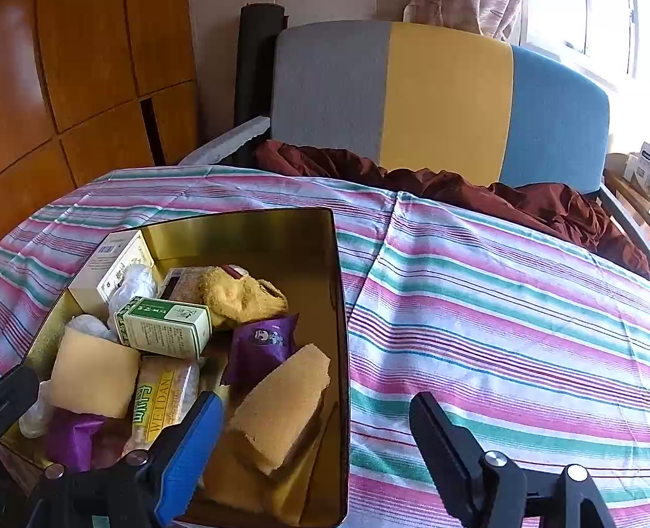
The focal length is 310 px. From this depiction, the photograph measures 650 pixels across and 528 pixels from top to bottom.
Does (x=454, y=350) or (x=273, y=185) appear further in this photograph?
(x=273, y=185)

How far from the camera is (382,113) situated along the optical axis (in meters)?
0.859

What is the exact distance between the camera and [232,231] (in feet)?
1.069

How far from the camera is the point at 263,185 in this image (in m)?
0.478

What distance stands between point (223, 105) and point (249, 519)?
149.0cm

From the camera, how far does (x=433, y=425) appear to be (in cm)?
8.5

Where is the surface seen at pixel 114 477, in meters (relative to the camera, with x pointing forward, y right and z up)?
(0.051, -0.054, -0.052)

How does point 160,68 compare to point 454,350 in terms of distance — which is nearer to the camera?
point 454,350

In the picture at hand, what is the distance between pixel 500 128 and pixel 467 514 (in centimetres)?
97.5

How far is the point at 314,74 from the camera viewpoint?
868 mm

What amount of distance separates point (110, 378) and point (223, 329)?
0.103 metres

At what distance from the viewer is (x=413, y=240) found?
37.1 cm

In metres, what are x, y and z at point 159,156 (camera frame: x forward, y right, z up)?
(1.095, -0.665, 0.466)

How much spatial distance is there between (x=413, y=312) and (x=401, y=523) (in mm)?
182

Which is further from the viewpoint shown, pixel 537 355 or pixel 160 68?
pixel 160 68

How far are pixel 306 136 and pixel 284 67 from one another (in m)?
0.262

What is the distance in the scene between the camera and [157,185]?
0.536m

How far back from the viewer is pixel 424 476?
0.156m

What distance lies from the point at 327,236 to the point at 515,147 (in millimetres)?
797

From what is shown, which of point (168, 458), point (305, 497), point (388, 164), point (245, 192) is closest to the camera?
point (168, 458)

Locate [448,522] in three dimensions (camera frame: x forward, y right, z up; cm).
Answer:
(12.9, 7.9, -15.4)

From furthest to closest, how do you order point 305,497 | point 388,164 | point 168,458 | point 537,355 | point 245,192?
1. point 388,164
2. point 245,192
3. point 537,355
4. point 305,497
5. point 168,458

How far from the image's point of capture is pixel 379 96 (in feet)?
2.749
